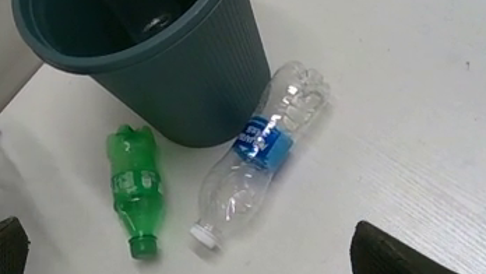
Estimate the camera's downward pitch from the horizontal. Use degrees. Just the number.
60
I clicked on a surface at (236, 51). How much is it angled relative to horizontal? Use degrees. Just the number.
82
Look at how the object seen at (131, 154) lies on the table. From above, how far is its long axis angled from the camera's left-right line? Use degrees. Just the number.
78
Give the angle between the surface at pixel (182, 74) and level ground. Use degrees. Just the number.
80
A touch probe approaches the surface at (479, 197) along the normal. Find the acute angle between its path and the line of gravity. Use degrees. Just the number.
0
